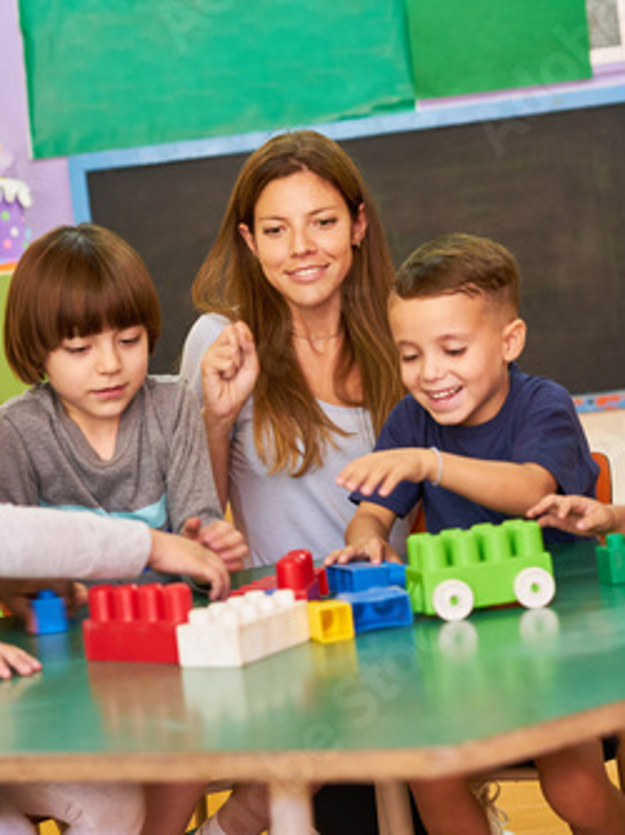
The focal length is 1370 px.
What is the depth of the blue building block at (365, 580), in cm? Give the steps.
Endpoints: (326, 581), (405, 571)
Physical span ~ 8.3 cm
Apparent span = sqrt((405 - 326)**2 + (581 - 571)**2) = 80 px
Distance from the camera = focal length * physical span / apparent span = 1370 * 8.3 / 80 = 142.1 cm
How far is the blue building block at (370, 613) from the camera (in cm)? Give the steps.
Endpoints: (337, 598), (412, 621)
Physical span ~ 7.7 cm
Apparent span = sqrt((412 - 337)**2 + (621 - 598)**2) = 78 px
Distance from the camera = focal length * physical span / apparent span = 1370 * 7.7 / 78 = 135.2 cm
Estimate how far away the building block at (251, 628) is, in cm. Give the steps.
Endpoints: (177, 646), (308, 612)
Physical span ~ 12.2 cm
Apparent span = sqrt((308 - 177)**2 + (646 - 612)**2) = 135 px
Distance from the camera = focal length * physical span / apparent span = 1370 * 12.2 / 135 = 123.8 cm
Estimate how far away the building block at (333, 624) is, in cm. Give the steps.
Endpoints: (308, 621), (354, 621)
Physical span ~ 4.4 cm
Apparent span = 354 - 308 = 46 px
Distance from the camera = focal length * physical span / apparent span = 1370 * 4.4 / 46 = 131.0 cm
